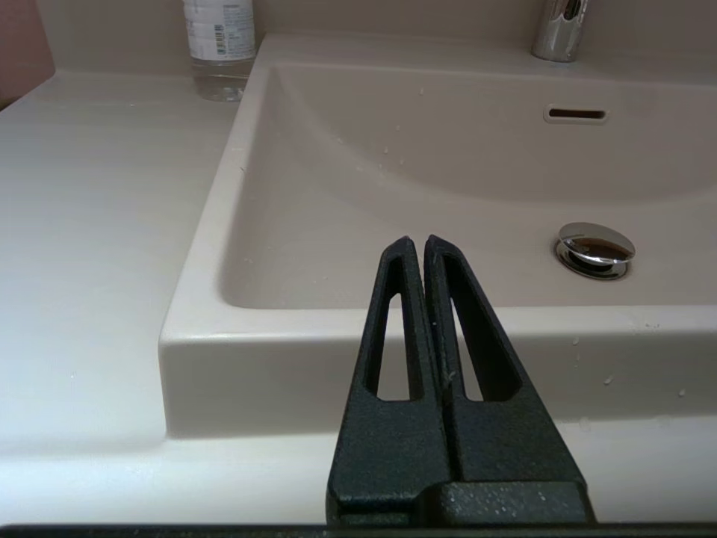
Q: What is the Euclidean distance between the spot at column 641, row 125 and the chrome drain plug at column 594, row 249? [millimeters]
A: 161
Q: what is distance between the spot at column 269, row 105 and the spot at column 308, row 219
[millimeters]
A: 98
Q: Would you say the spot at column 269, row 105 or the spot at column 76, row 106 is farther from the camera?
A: spot at column 76, row 106
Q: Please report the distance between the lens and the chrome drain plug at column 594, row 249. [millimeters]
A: 434
